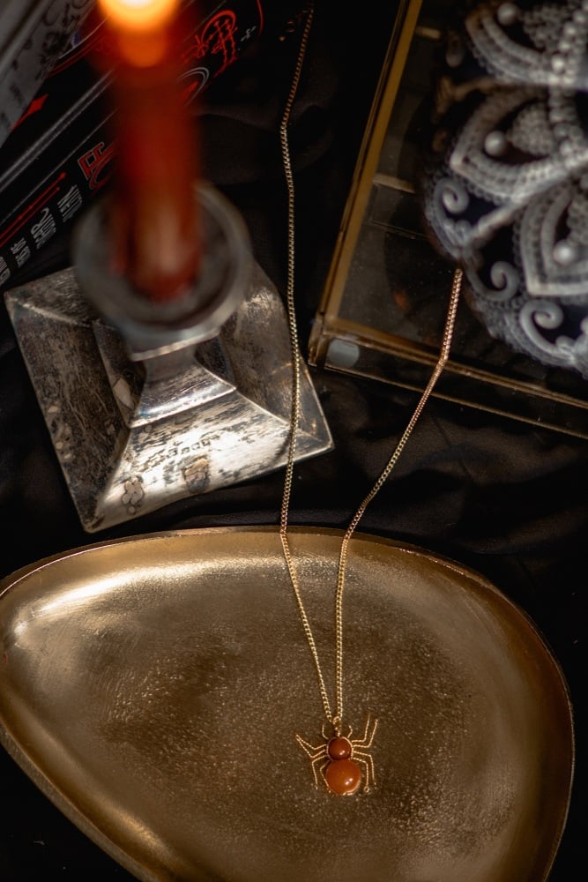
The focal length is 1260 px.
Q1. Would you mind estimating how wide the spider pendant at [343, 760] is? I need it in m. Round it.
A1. 0.02 meters.

